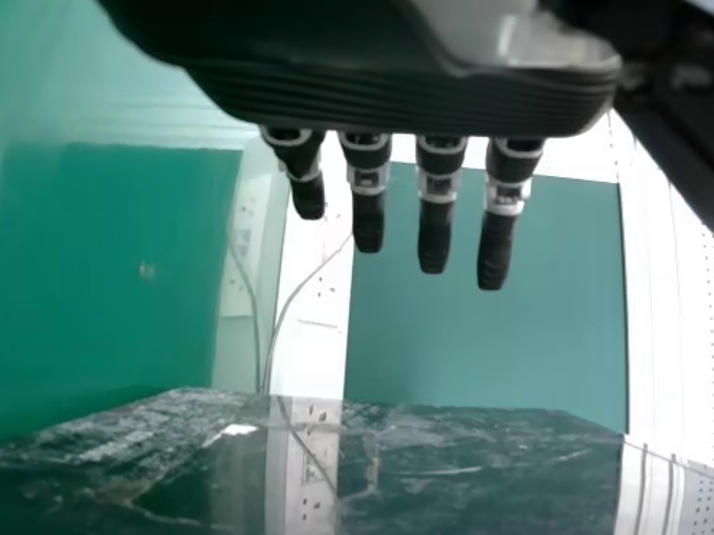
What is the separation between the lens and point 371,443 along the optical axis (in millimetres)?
239

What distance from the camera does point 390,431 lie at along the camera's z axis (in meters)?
0.267

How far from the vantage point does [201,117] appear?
1.364 feet

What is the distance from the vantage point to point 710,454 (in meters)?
0.740

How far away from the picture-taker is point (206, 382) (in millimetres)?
458

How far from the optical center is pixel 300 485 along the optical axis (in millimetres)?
171

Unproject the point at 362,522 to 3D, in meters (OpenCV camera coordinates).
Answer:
(0.001, 0.068, 0.141)

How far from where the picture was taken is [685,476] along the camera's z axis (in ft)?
0.580

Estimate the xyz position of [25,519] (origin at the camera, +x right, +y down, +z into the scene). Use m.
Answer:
(-0.078, 0.059, 0.112)

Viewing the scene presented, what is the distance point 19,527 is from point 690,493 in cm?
19.4

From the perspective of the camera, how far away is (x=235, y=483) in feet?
0.544

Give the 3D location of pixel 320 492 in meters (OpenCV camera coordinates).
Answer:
(-0.012, 0.068, 0.164)

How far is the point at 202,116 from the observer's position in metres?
0.416
